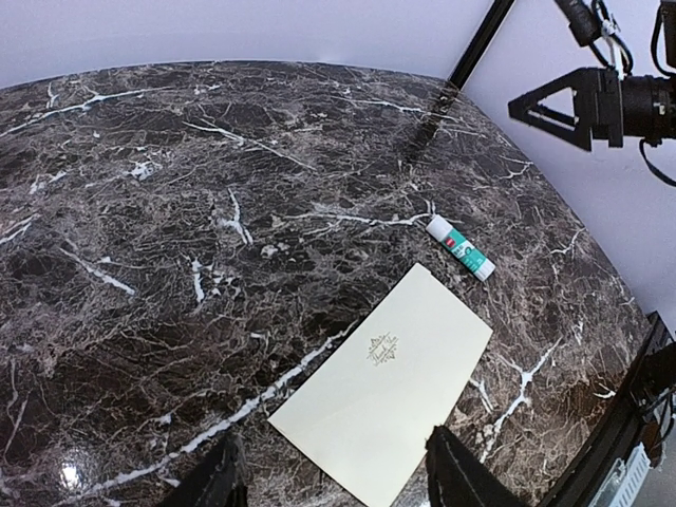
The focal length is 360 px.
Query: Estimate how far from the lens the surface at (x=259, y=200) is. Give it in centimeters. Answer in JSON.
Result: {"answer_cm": 35.3}
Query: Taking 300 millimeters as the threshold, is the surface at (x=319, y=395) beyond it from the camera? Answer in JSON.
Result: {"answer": false}
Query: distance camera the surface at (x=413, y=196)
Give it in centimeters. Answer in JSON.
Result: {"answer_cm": 43.6}
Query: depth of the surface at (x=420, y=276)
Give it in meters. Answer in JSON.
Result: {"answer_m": 0.357}
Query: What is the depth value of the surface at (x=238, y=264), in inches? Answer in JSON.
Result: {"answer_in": 11.9}
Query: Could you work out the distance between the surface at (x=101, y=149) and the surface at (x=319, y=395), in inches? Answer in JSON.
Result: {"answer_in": 13.0}
